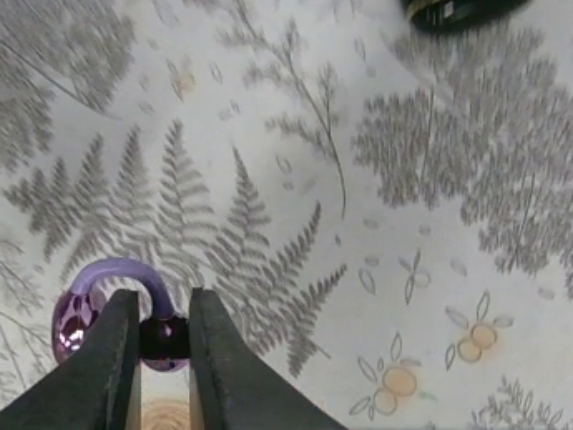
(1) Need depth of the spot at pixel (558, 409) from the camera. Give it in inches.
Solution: It's 11.3 inches away.
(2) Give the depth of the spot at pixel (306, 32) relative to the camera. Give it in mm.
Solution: Roughly 319 millimeters from the viewpoint.
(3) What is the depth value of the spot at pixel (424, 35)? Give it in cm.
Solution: Depth: 31.3 centimeters.
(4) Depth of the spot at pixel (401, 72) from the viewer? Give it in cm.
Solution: I'd estimate 31.3 centimeters.
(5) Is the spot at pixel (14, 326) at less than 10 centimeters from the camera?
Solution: no
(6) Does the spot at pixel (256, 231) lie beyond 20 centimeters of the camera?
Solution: yes
